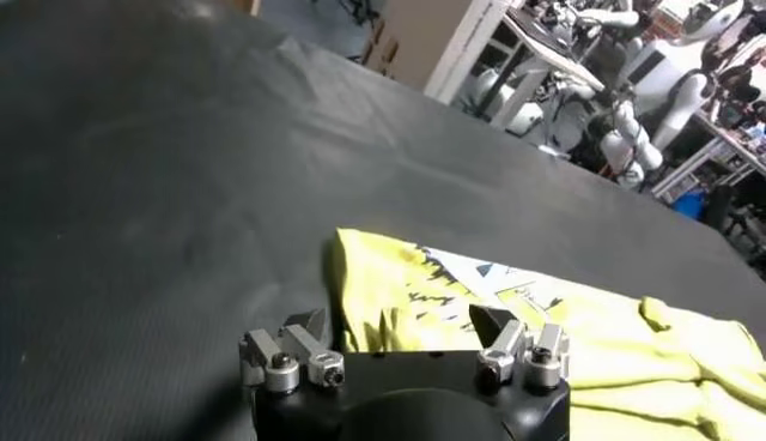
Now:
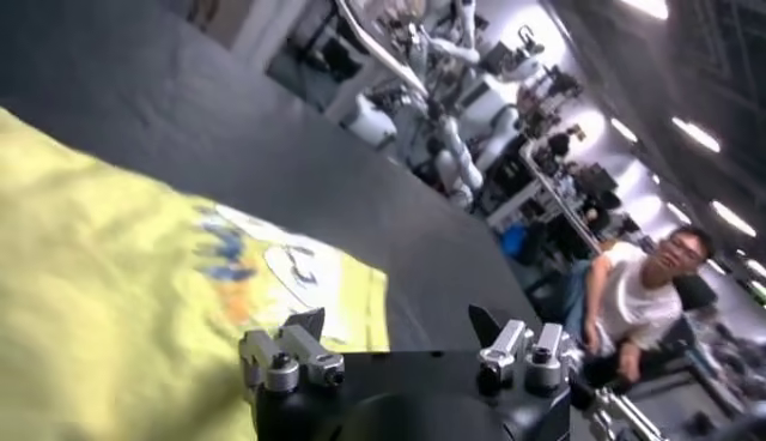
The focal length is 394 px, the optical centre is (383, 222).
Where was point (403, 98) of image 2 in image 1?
[558, 84]
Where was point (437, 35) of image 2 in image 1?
[586, 5]
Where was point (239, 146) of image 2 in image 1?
[557, 221]
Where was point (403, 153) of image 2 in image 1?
[549, 133]
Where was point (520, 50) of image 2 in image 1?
[702, 5]
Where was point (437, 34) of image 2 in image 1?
[587, 4]
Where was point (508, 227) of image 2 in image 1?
[679, 195]
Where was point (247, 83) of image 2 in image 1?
[526, 157]
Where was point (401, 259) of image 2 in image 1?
[681, 290]
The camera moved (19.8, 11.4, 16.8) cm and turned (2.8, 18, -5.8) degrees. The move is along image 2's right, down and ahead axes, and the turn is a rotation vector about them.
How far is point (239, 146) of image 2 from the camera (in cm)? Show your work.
In image 1: (557, 221)
Lens distortion: small
Without the rotation = (557, 221) rotated by (-2.8, -18, 5.8) degrees = (422, 250)
Disparity in x = 422 - 239 = 183 px
Pixels from centre = 422 - 383 = 39 px
Depth = (focal length * move right - pixels from centre * move ahead) / disparity = (394 * 19.8 - 39 * 16.8) / 183 = (7801.2 - 655.2) / 183 = 7146 / 183 = 39.0 cm
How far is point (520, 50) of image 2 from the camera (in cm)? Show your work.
In image 1: (702, 5)
Lens distortion: small
Without the rotation = (702, 5) rotated by (-2.8, -18, 5.8) degrees = (545, 85)
Disparity in y = 85 - 50 = 35 px
Pixels from centre = 85 - 222 = -137 px
Depth = (focal length * move down - pixels from centre * move ahead) / disparity = (394 * 11.4 - (-137) * 16.8) / 35 = (4491.6 - (-2301.6)) / 35 = 6793.2 / 35 = 194.1 cm
